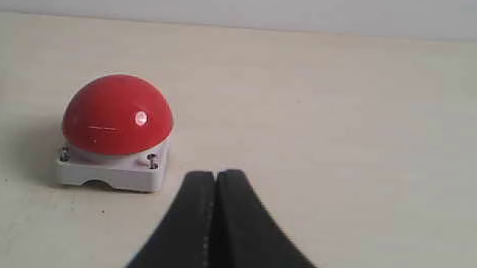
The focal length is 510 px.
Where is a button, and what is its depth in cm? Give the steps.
Pixel: (118, 129)
Endpoints: (109, 185), (125, 74)
Span in the image = sqrt((125 - 109)^2 + (185 - 74)^2) = 112 px
Actual span ≈ 9.1 cm
Depth = focal length * actual span / span in the image = 510 * 9.1 / 112 = 41.4 cm
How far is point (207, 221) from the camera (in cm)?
9.2
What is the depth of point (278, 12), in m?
0.709
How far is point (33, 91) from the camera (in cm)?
54.9
